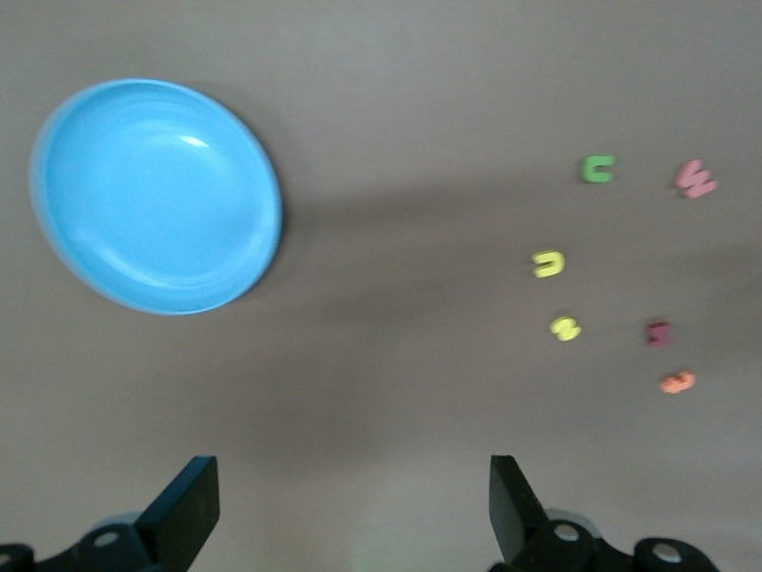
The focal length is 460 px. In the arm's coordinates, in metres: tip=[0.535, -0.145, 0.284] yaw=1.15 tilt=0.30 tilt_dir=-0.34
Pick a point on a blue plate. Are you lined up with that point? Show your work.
Blue plate: pixel (154, 197)
Going straight down, the gripper lands at: (364, 242)
Error right in the image ~ -0.181 m
Error up in the image ~ 0.048 m
Image right, in the arm's axes = (cos(yaw), sin(yaw)) = (cos(1.15), sin(1.15)) = (0.408, 0.913)
Image up, in the arm's axes = (-sin(yaw), cos(yaw)) = (-0.913, 0.408)
Move = error right * image right + error up * image up = -0.181 * (0.408, 0.913) + 0.048 * (-0.913, 0.408) = (-0.118, -0.146) m
New position = tip + move = (0.535, -0.145) + (-0.118, -0.146) = (0.417, -0.291) m
Length of the move = sqrt((-0.118)**2 + (-0.146)**2) = 0.188 m
Lined up (within 0.02 m)? 0.188 >= 0.02, so no
